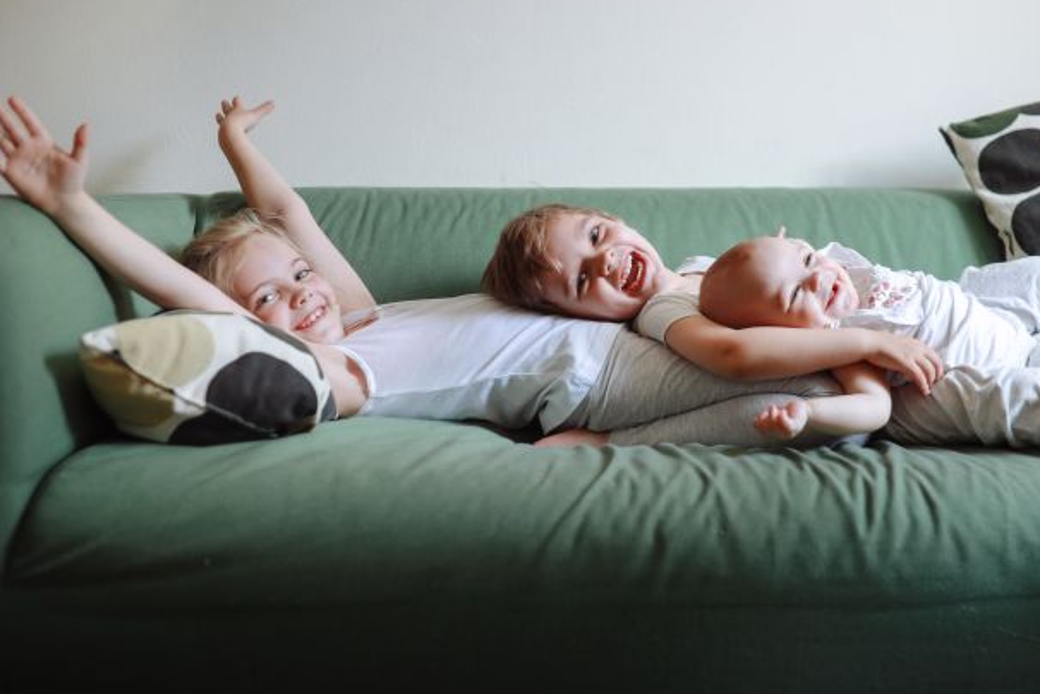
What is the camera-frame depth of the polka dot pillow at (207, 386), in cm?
106.1
